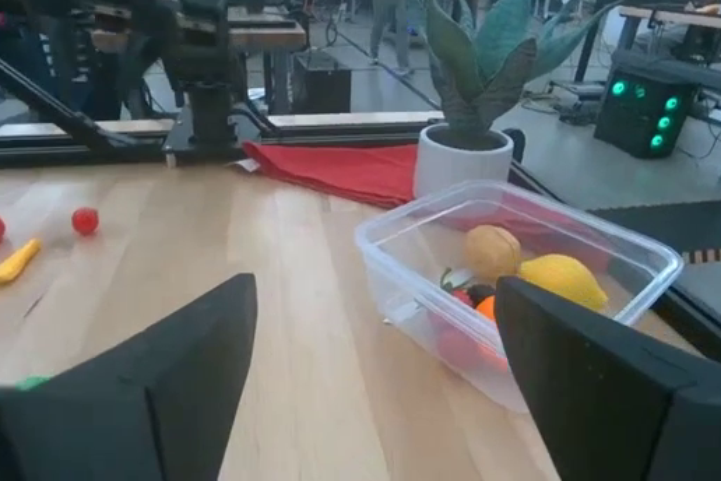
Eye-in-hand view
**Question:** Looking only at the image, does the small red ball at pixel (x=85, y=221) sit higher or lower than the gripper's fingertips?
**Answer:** higher

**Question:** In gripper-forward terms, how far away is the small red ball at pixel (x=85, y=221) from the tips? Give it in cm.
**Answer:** 31.3

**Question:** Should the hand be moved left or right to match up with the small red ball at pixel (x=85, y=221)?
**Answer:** left

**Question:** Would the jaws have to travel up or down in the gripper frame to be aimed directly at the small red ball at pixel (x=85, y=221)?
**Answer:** down

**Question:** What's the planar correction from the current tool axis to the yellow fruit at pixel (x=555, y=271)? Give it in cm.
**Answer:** right 15.2, then down 9.6

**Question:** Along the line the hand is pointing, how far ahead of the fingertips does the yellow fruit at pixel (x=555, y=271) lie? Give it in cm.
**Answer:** 20.7

